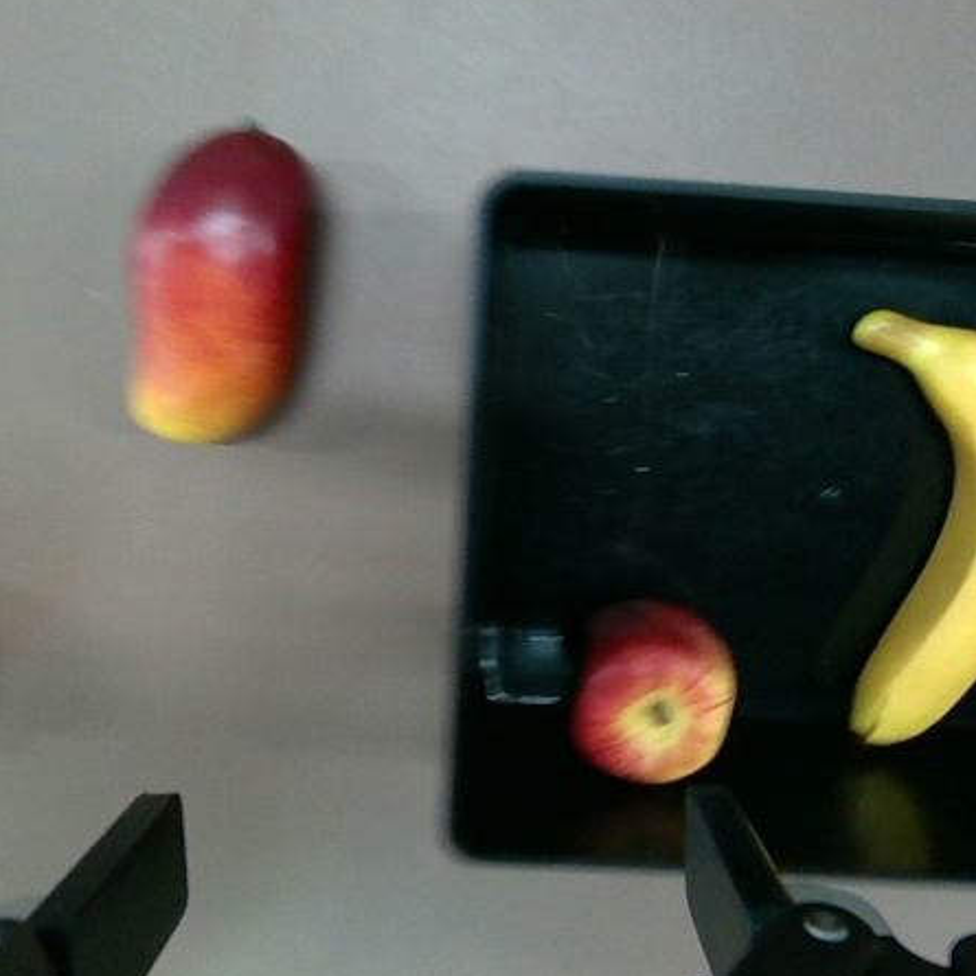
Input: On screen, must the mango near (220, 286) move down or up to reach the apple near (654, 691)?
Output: down
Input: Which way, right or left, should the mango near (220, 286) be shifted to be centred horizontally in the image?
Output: right
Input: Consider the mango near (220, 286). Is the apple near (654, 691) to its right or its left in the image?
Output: right
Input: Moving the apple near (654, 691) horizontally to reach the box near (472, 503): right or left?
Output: left
